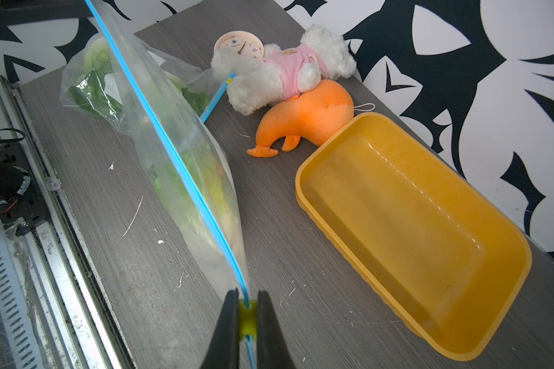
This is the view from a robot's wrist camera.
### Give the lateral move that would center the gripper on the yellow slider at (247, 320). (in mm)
3 left

